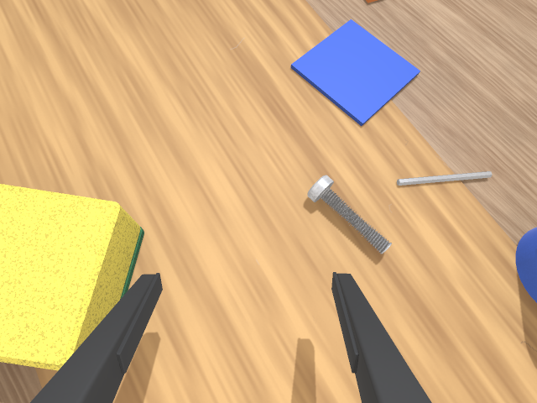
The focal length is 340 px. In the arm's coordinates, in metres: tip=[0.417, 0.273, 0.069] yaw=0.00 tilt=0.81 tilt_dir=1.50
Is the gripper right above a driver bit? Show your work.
Driver bit: at (444, 178)
Where the gripper would land if lowered vertically: (246, 293)
Offset right in the image ≈ 0.111 m
Offset up in the image ≈ 0.064 m
Image right, in the arm's axes = (cos(yaw), sin(yaw)) = (cos(0.00), sin(0.00)) = (1.000, 0.000)
Image up, in the arm's axes = (-sin(yaw), cos(yaw)) = (0.000, 1.000)
Move = offset right × image right + offset up × image up = 0.111 × (1.000, 0.000) + 0.064 × (0.000, 1.000) = (0.111, 0.064) m
New position = tip + move = (0.417, 0.273) + (0.111, 0.064) = (0.528, 0.337) m
Length of the move = √(0.111² + 0.064²) = 0.128 m
Lined up (within 0.02 m)? 0.128 ≥ 0.02, so no
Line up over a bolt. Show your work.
Bolt: at (337, 204)
Where the gripper would land if lowered vertically: (246, 293)
Offset right in the image ≈ 0.046 m
Offset up in the image ≈ 0.044 m
Image right, in the arm's axes = (cos(yaw), sin(yaw)) = (cos(0.00), sin(0.00)) = (1.000, 0.000)
Image up, in the arm's axes = (-sin(yaw), cos(yaw)) = (0.000, 1.000)
Move = offset right × image right + offset up × image up = 0.046 × (1.000, 0.000) + 0.044 × (0.000, 1.000) = (0.046, 0.044) m
New position = tip + move = (0.417, 0.273) + (0.046, 0.044) = (0.463, 0.317) m
Length of the move = √(0.046² + 0.044²) = 0.064 m
Lined up already (within 0.02 m)? 0.064 ≥ 0.02, so no
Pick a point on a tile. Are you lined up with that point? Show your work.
Tile: at (355, 71)
Where the gripper would land if lowered vertically: (246, 293)
Offset right in the image ≈ 0.067 m
Offset up in the image ≈ 0.138 m
Image right, in the arm's axes = (cos(yaw), sin(yaw)) = (cos(0.00), sin(0.00)) = (1.000, 0.000)
Image up, in the arm's axes = (-sin(yaw), cos(yaw)) = (0.000, 1.000)
Move = offset right × image right + offset up × image up = 0.067 × (1.000, 0.000) + 0.138 × (0.000, 1.000) = (0.067, 0.138) m
New position = tip + move = (0.417, 0.273) + (0.067, 0.138) = (0.484, 0.411) m
Length of the move = √(0.067² + 0.138²) = 0.153 m
Lined up (within 0.02 m)? 0.153 ≥ 0.02, so no
